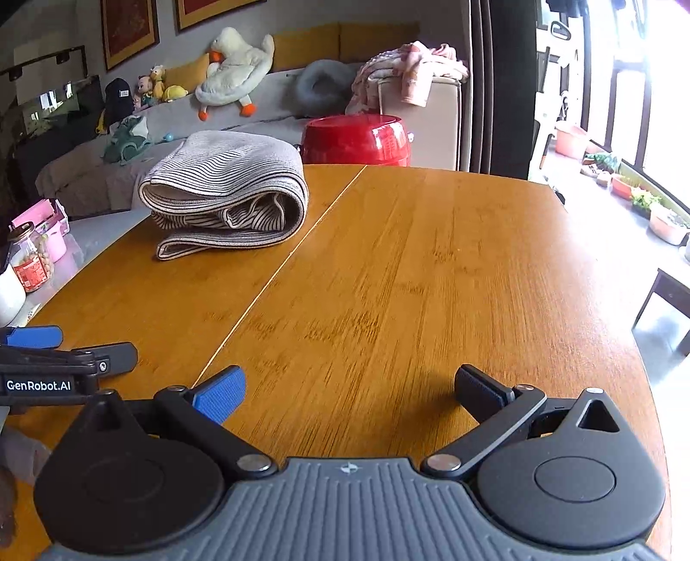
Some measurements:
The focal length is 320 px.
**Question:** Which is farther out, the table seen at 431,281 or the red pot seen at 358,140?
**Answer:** The red pot

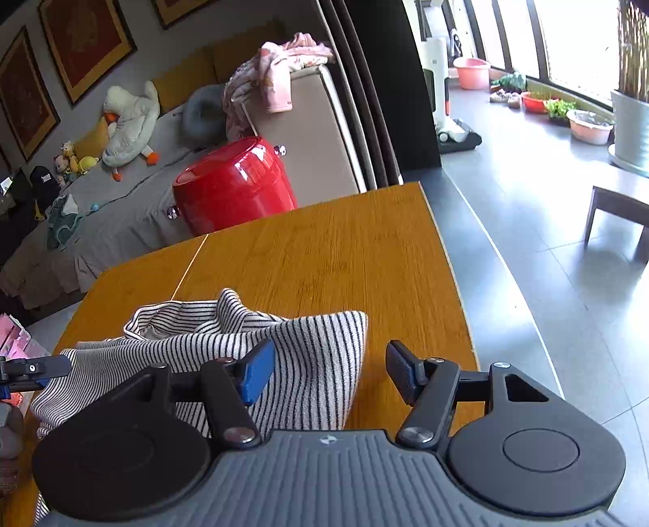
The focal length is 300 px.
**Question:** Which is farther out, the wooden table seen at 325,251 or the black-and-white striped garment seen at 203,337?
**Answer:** The wooden table

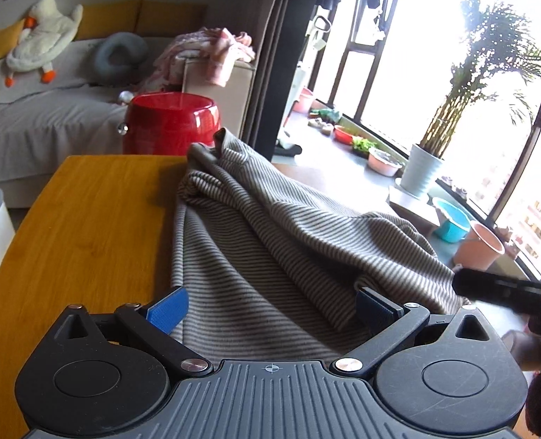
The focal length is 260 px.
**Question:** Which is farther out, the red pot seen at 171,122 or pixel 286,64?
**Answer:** Pixel 286,64

